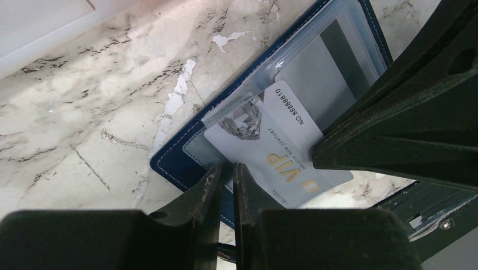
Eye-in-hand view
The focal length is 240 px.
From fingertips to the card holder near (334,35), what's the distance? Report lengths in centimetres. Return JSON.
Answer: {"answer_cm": 10.0}
